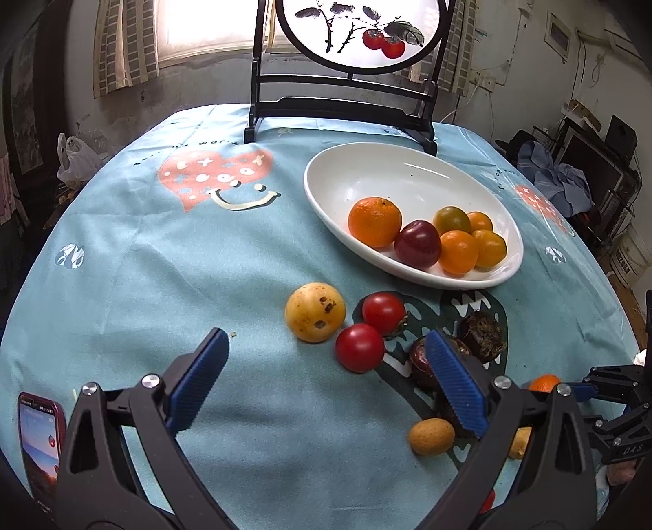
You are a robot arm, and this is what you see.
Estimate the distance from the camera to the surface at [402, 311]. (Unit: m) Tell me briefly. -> Roughly 0.158m.
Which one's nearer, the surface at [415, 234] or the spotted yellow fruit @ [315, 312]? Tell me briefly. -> Going with the spotted yellow fruit @ [315, 312].
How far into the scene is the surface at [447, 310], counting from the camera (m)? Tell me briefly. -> Looks like 0.187m.
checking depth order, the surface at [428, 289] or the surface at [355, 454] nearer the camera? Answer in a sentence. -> Pretty sure it's the surface at [355, 454].
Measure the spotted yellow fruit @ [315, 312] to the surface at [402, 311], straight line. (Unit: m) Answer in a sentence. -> My estimate is 0.059m.
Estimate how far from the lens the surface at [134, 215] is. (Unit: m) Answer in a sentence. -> It's about 0.215m away.
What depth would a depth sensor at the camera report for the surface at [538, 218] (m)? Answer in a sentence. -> I'd estimate 0.315m.
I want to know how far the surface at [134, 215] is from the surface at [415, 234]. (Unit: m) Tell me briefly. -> roughly 0.284m
